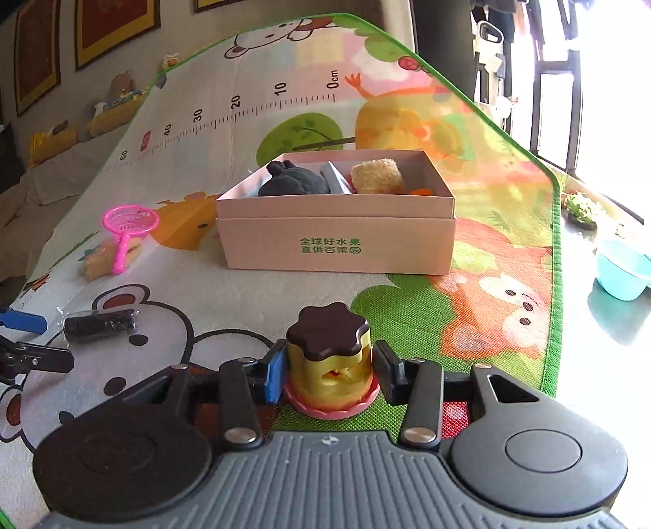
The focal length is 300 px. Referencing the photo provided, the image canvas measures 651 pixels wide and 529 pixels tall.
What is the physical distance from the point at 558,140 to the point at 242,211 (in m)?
3.058

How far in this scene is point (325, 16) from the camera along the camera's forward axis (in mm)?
523

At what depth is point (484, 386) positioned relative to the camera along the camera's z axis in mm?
74

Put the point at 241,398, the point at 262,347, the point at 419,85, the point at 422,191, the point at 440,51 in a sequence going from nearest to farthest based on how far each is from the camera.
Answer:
the point at 241,398 → the point at 262,347 → the point at 422,191 → the point at 419,85 → the point at 440,51

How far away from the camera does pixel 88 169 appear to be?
1.165 metres

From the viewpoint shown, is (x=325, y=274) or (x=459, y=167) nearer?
(x=325, y=274)

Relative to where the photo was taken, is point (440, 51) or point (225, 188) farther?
point (440, 51)

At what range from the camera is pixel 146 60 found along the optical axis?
3.480 ft

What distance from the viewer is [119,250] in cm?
27.4

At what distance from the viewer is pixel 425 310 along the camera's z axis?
0.695 ft

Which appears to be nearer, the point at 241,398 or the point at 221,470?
the point at 221,470

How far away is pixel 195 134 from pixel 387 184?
469 mm

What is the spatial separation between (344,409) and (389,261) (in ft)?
0.480

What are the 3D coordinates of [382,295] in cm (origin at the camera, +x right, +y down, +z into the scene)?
(4.1, 1.5, 23.0)

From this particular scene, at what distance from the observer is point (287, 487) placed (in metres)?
0.042

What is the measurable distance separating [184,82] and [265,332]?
0.740 metres

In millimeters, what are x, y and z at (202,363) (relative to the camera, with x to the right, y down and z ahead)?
(-84, 59, 183)

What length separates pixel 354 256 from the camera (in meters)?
0.246

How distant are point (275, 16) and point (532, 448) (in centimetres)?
154.5

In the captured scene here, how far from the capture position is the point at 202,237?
0.350 m

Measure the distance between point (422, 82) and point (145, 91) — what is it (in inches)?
53.38

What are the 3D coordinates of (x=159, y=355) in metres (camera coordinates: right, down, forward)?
(-0.123, 0.058, 0.189)

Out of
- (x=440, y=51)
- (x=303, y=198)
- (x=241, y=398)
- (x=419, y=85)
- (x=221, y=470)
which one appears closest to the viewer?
(x=221, y=470)
